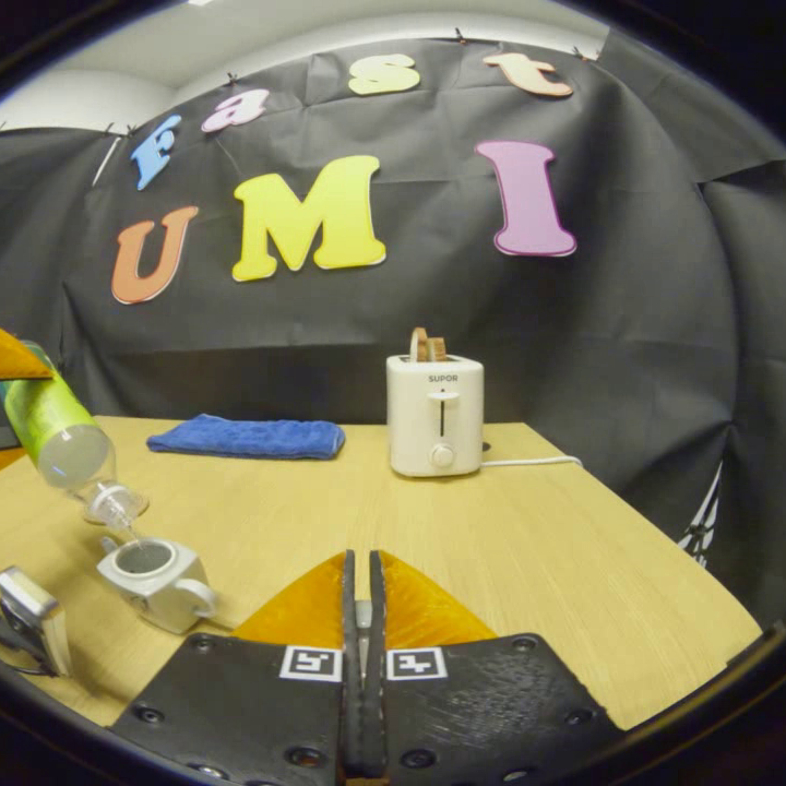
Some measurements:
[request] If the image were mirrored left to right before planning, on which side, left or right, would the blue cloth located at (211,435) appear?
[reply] Right.
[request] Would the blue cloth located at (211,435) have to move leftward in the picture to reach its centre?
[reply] No.
